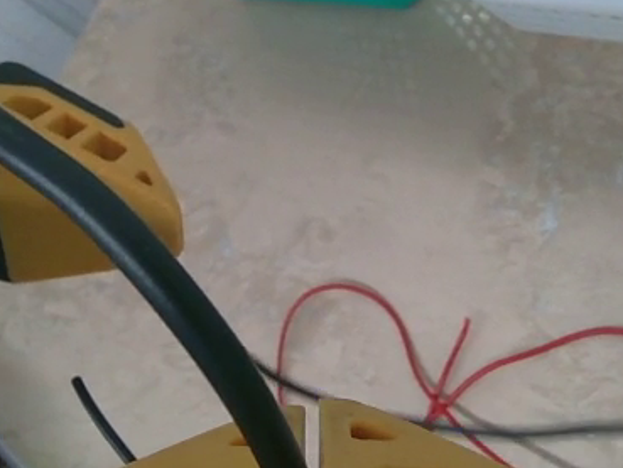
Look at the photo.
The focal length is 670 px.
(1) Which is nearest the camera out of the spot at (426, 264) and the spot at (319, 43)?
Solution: the spot at (426, 264)
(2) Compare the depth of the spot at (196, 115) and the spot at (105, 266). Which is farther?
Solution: the spot at (196, 115)
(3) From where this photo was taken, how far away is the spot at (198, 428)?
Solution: 43.8 cm
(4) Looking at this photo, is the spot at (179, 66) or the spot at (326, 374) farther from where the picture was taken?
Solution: the spot at (179, 66)
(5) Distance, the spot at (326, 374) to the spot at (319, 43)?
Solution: 24.6 cm
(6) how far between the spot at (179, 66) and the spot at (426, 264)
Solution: 31.1 cm
